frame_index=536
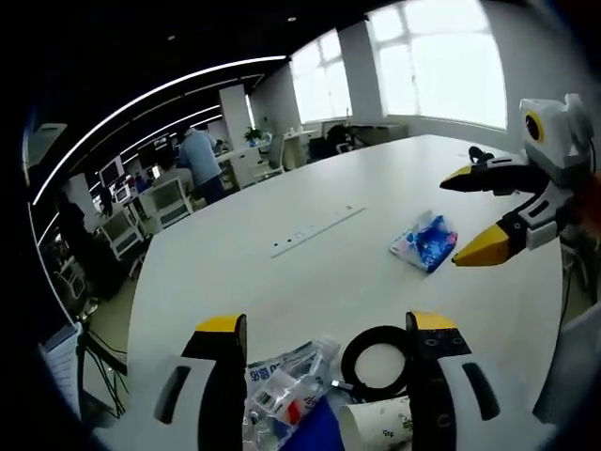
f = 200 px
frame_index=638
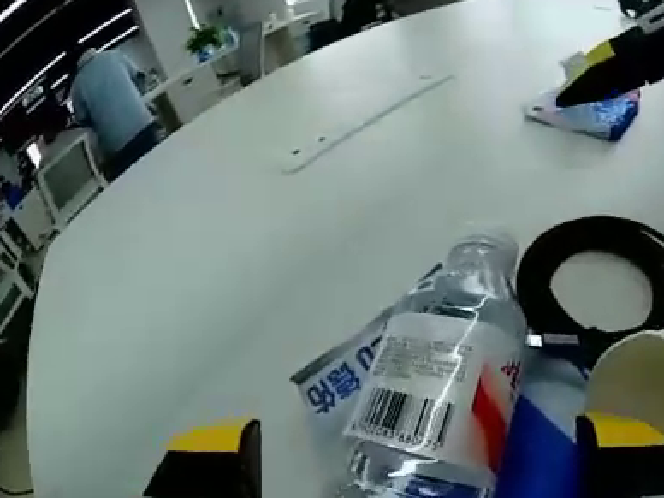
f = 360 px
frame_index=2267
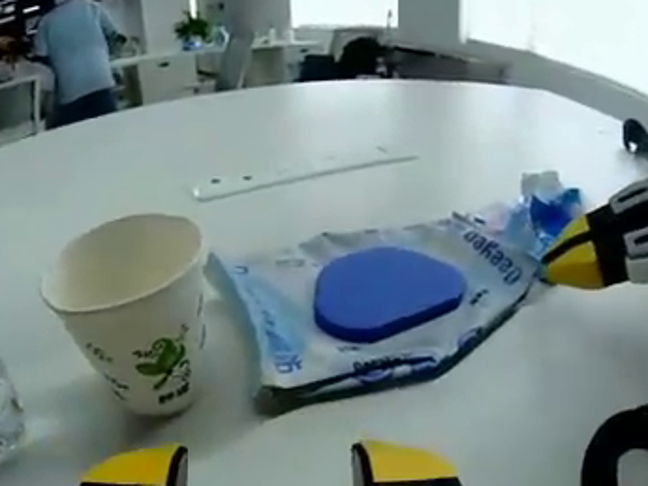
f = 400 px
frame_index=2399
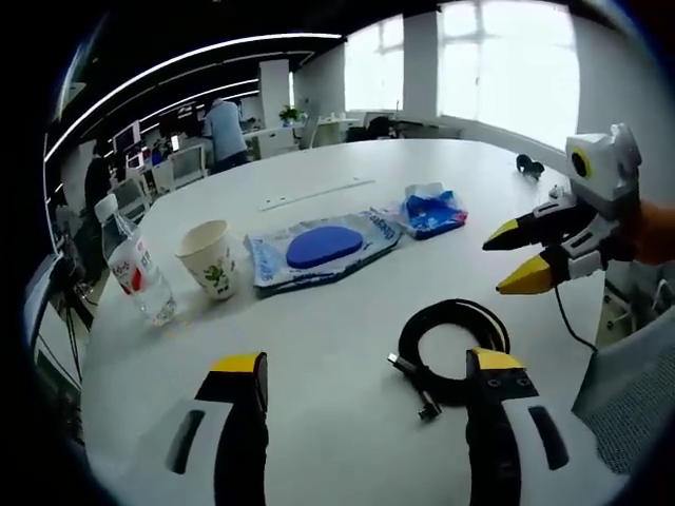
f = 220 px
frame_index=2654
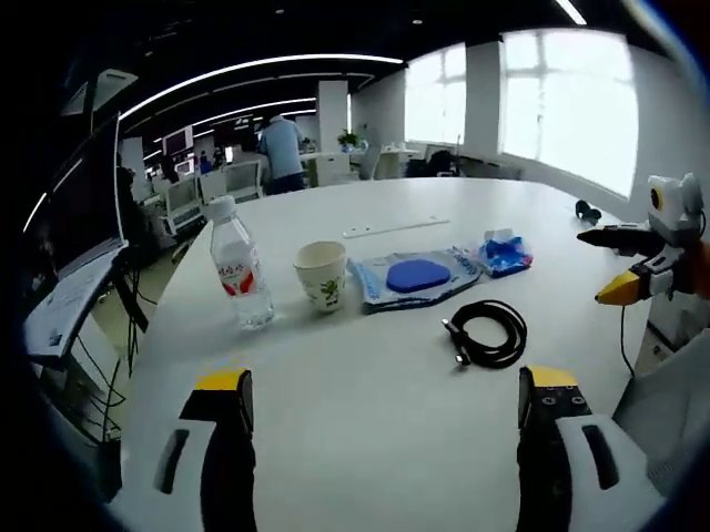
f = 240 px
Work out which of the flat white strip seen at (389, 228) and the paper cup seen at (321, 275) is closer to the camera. The paper cup
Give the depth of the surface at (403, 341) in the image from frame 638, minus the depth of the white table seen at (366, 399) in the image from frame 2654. -3.6 inches
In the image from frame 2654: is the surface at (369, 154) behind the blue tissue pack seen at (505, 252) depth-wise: Yep
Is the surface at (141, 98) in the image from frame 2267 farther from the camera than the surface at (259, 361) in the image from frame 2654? Yep
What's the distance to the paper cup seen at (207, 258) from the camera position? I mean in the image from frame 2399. Around 7.8 inches
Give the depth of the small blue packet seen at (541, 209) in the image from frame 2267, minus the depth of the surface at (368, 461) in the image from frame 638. 9.1 inches
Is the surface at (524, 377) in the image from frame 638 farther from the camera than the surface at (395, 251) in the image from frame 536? Nope
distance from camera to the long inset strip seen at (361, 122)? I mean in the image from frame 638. Around 16.8 inches
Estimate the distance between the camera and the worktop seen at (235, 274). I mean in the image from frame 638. Around 11.6 inches
